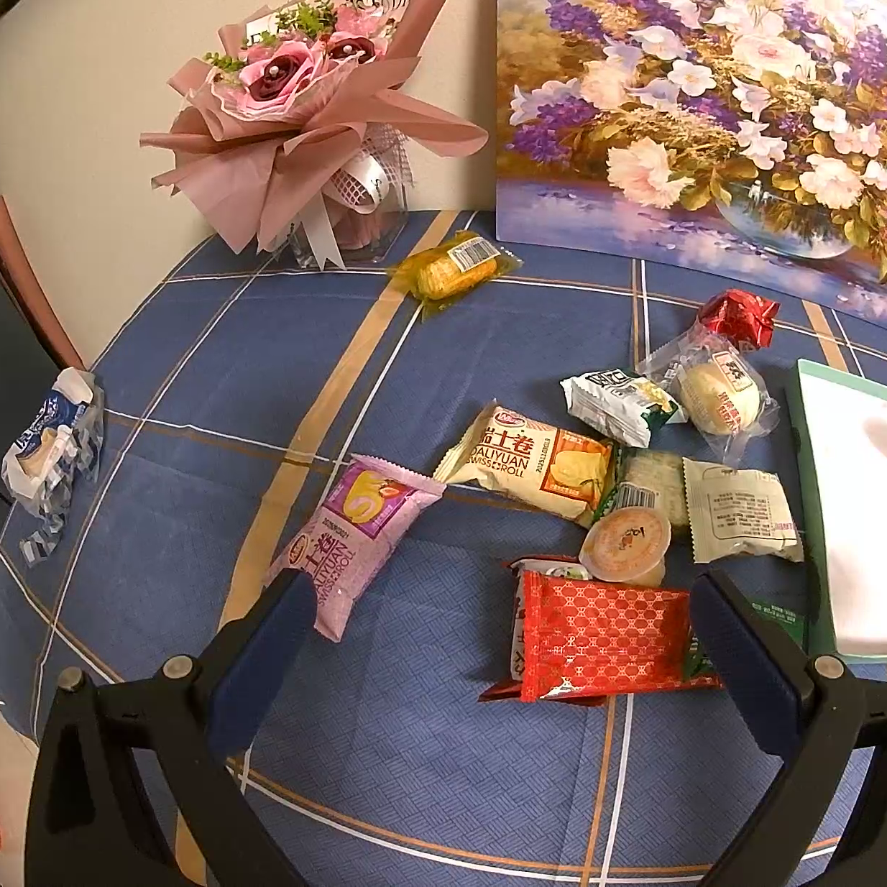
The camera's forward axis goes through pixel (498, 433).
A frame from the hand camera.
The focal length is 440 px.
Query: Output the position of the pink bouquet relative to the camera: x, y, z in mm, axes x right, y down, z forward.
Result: (-167, -257, 256)
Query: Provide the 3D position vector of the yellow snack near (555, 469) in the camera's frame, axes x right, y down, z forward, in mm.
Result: (31, 13, 244)
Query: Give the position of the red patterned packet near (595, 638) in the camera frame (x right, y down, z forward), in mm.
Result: (44, 88, 185)
